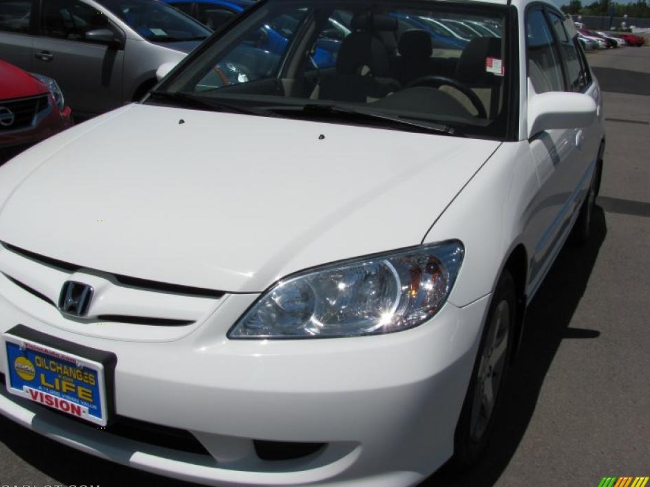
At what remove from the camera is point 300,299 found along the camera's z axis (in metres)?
1.90

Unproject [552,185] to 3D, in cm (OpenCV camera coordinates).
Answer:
(92, -24, 294)

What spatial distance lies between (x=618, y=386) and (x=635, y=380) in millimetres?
121

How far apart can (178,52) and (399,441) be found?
19.7 feet

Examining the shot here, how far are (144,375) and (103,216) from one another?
0.55m

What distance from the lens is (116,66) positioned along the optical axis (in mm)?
7031

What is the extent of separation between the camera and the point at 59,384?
193 cm

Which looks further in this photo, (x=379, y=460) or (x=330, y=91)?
(x=330, y=91)

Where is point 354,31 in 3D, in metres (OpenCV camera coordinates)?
(0.14, -1.02, 3.45)

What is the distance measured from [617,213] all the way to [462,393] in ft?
14.9

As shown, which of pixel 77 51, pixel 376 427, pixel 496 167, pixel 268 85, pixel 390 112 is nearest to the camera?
pixel 376 427

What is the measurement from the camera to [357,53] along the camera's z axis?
3.37 meters

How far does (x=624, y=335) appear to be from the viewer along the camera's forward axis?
3.64 m

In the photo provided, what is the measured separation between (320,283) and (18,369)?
0.88 metres

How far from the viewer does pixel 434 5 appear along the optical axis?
10.5 ft

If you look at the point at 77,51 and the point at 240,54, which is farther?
the point at 77,51

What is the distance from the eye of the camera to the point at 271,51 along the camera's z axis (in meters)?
3.74

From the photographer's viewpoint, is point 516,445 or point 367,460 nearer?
point 367,460

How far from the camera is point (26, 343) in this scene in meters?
1.94

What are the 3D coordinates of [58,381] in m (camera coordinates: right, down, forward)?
(-0.72, 0.37, 1.93)

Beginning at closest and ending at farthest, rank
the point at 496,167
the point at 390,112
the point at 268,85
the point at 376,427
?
the point at 376,427, the point at 496,167, the point at 390,112, the point at 268,85

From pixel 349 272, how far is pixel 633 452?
1.44 metres

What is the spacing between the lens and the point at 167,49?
7.06m
